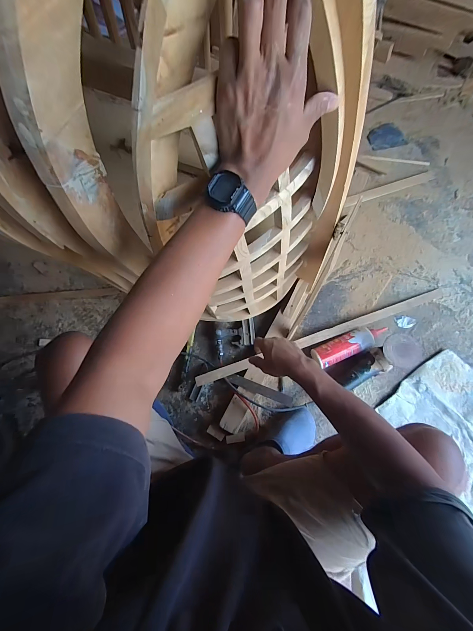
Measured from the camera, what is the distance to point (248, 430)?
2.496 ft

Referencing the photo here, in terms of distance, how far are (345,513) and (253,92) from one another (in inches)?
21.95

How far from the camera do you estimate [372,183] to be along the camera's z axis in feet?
3.13

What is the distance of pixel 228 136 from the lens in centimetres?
26.6

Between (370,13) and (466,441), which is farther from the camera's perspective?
(466,441)

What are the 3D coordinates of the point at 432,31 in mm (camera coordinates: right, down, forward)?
(712, -1028, 953)

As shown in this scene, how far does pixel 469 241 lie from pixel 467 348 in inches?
14.96

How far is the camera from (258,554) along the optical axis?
0.929 feet

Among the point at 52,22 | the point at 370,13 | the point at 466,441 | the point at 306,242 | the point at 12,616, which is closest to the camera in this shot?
the point at 12,616

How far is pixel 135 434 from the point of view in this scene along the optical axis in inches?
8.49

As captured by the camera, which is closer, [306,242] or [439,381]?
[306,242]

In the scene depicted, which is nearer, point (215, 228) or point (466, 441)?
point (215, 228)

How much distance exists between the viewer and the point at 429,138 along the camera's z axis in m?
1.00

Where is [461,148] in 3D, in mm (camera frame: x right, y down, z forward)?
(851, -626, 974)

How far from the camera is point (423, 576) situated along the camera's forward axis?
214 millimetres

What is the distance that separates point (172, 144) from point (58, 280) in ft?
2.75

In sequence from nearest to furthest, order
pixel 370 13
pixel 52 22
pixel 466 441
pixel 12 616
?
1. pixel 12 616
2. pixel 52 22
3. pixel 370 13
4. pixel 466 441

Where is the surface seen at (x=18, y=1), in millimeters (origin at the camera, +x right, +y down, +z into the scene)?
(-164, -236, 205)

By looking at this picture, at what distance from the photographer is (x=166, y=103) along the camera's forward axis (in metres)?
0.25

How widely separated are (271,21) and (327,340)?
2.270 ft

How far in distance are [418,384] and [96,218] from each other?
35.42 inches

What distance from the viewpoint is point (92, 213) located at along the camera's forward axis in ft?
1.10

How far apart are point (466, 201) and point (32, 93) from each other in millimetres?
1236
